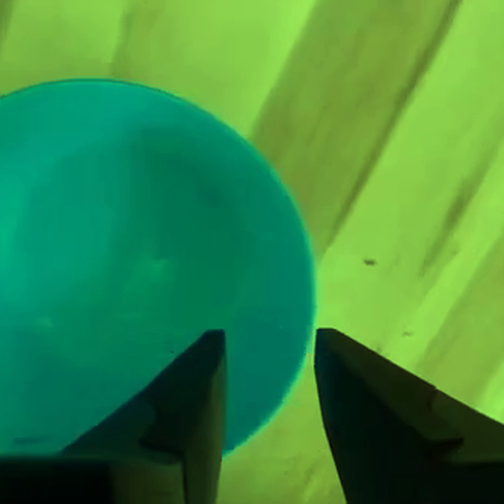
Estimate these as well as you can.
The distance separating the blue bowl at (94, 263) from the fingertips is 10.7 cm.
